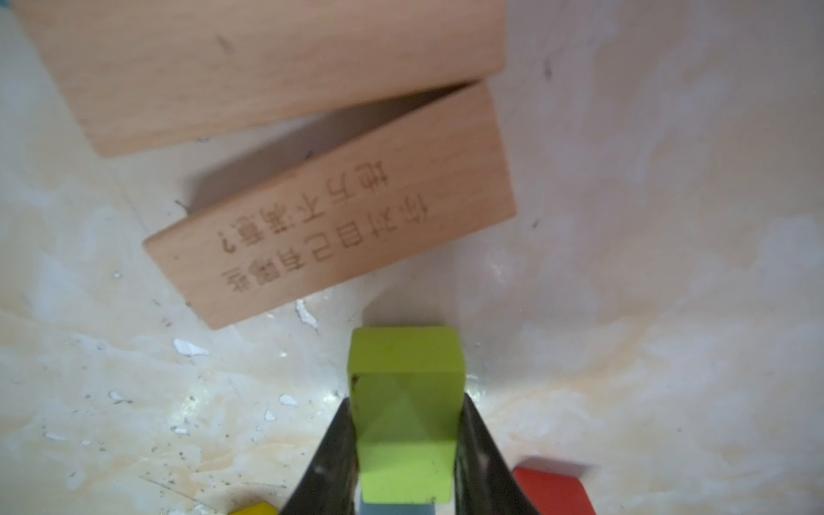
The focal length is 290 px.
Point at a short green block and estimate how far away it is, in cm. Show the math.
Location: (407, 369)
Endpoints: (352, 415), (459, 415)
Span in the image = 459 - 352 = 107 px
Physical span ≈ 3.0 cm
Distance = focal length · physical span / span in the image = 290 · 3.0 / 107 = 8.1 cm
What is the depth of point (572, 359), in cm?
9.4
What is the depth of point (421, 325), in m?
0.09
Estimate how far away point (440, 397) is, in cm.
7.7
